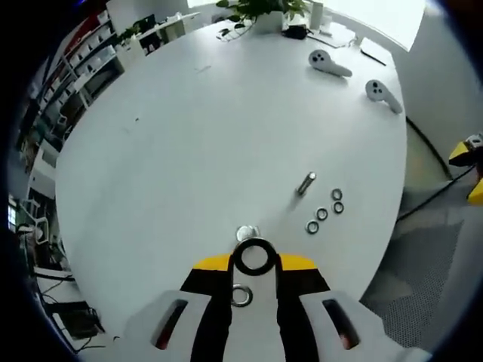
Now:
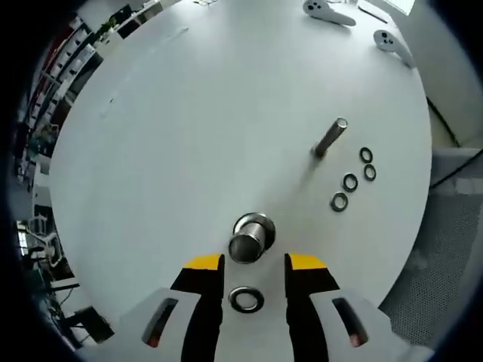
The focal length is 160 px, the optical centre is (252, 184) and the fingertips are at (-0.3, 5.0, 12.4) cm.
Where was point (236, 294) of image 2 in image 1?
[233, 291]
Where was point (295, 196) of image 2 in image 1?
[280, 220]
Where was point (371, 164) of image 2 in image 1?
[340, 202]
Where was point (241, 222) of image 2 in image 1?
[240, 233]
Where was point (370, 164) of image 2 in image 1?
[339, 201]
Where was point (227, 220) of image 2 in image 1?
[226, 232]
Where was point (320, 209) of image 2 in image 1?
[297, 231]
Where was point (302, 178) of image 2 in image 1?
[286, 209]
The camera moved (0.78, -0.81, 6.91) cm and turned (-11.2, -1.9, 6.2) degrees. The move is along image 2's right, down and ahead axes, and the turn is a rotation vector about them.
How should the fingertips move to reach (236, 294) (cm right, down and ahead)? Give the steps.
Match in image 1: (233, 291)
Lens distortion: noticeable, but triangulation still works here
Without the rotation = (233, 291) rotated by (11.2, 1.9, -6.2) degrees = (249, 251)
Disparity in y = 251 - 294 = -43 px
Pixels from centre = 251 - 184 = 67 px
Depth = (focal length * move down - pixels from centre * move ahead) / disparity = (160 * (-0.81) - 67 * 6.91) / (-43) = (-129.6 - 462.97) / (-43) = -592.57 / (-43) = 13.8 cm
Right of the camera ≈ -1.6 cm
Down from the camera ≈ 11.5 cm
Offset = (right, down, depth) - fingertips = (-1.6, 11.5, 13.8) - (-0.3, 5.0, 12.4) = (-1.3, 6.5, 1.4) cm
Would the fingertips close on that exact spot? no
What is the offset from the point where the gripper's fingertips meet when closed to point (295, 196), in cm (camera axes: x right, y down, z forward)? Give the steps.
Match in image 1: (280, 220)
Lens distortion: too large to triangulate
Estimated depth ≈ 14.7 cm
Right of the camera ≈ 4.1 cm
Down from the camera ≈ 1.2 cm
Offset = (right, down, depth) - fingertips = (4.1, 1.2, 14.7) - (-0.3, 5.0, 12.4) = (4.4, -3.8, 2.3) cm
Would the fingertips close on that exact spot? no
